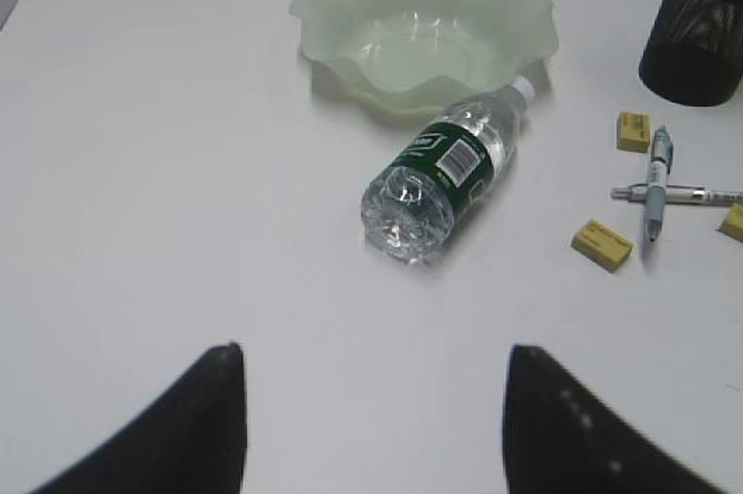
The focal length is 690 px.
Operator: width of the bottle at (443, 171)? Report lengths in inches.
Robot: 2.5 inches.
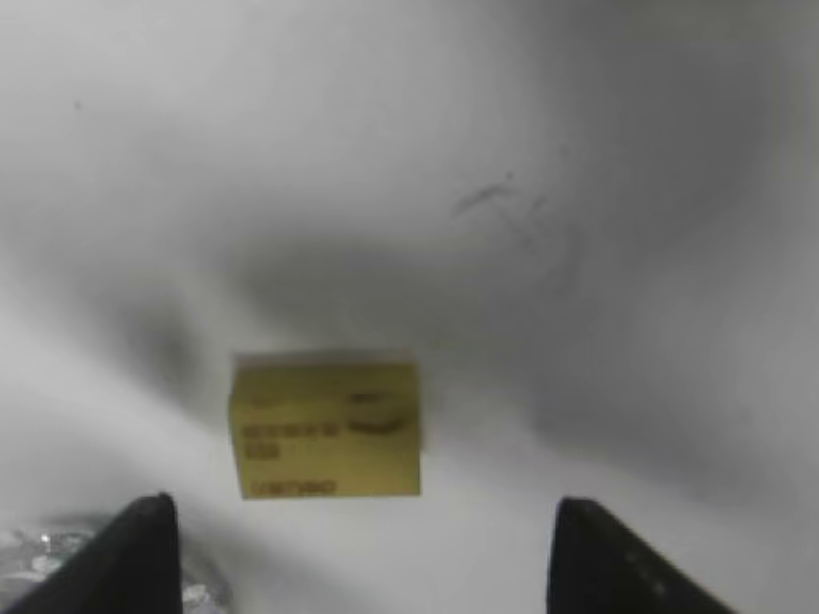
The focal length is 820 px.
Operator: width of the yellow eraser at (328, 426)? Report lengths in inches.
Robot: 1.3 inches.
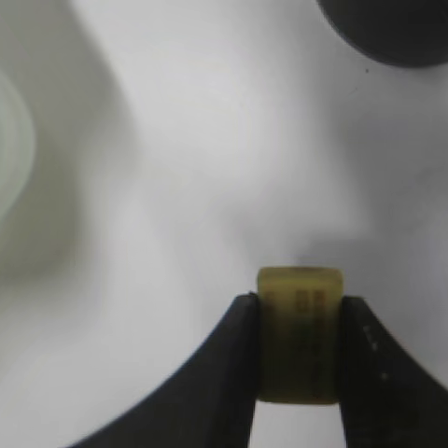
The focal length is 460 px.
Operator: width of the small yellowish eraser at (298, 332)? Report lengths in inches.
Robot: 0.7 inches.
